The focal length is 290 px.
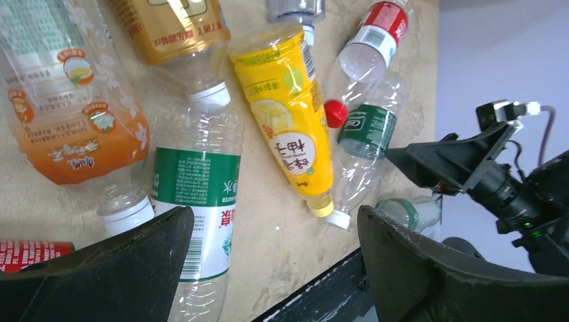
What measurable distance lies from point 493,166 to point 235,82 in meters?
0.345

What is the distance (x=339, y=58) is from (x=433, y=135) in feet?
1.373

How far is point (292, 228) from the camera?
1.184ft

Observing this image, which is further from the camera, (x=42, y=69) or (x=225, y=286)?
(x=225, y=286)

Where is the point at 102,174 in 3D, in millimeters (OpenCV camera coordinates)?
(-103, 6, 158)

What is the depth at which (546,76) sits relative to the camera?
1.905 feet

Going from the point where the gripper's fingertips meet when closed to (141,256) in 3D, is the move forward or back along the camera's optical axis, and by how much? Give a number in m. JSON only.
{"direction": "back", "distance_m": 0.053}

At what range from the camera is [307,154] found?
282mm

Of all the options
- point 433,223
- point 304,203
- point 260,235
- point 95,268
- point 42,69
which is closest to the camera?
point 95,268

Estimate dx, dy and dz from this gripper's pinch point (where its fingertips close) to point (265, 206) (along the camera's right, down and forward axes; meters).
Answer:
(-0.019, 0.024, 0.177)

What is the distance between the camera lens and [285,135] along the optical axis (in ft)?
0.885

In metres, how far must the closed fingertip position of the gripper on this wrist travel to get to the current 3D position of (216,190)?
0.072

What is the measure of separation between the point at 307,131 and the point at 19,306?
23.5 cm

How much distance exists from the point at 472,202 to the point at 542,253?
389 mm

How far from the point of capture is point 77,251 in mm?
85

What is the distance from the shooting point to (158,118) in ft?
0.749

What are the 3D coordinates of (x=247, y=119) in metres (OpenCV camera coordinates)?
(-0.042, -0.045, 0.296)

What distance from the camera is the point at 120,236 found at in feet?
0.320

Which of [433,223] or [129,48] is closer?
[129,48]

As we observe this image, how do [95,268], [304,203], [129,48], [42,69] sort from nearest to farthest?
[95,268] < [42,69] < [129,48] < [304,203]

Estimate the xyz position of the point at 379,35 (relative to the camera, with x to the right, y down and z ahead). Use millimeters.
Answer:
(114, -161, 359)

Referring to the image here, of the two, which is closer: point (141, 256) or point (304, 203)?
point (141, 256)

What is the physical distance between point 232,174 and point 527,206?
0.390m

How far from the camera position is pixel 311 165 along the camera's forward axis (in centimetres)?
29.1

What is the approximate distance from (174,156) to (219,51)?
8.2 centimetres

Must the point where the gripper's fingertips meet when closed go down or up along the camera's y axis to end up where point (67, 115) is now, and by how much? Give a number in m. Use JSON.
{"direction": "up", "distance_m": 0.048}

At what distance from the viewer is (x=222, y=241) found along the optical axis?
0.700 feet
